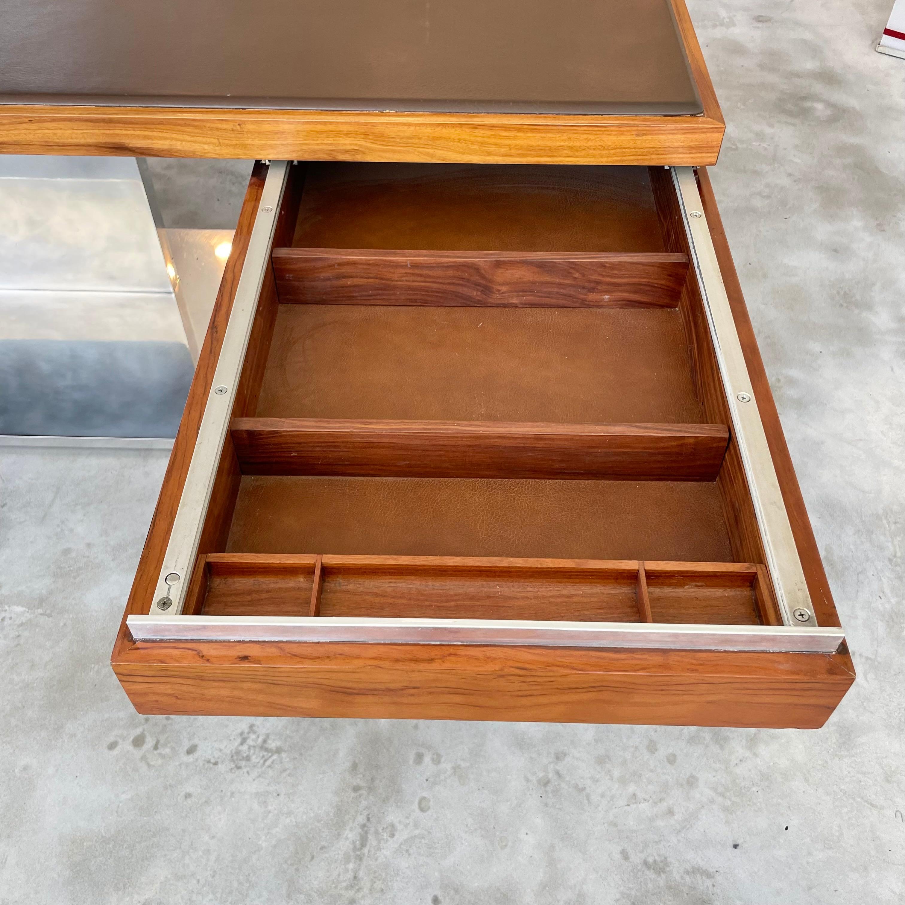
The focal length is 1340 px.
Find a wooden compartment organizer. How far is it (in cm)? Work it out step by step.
Location: (478, 466)
Edges: (185, 428), (787, 504)
Size in pixels = √((787 − 185)² + (504 − 428)²) = 607 px
Physical size ≈ 42.0 cm
Distance from the camera = focal length × physical size / size in pixels = 1340 × 42.0 / 607 = 92.7 cm
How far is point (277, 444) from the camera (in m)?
0.92
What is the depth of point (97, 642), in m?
1.14
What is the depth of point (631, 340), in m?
1.04
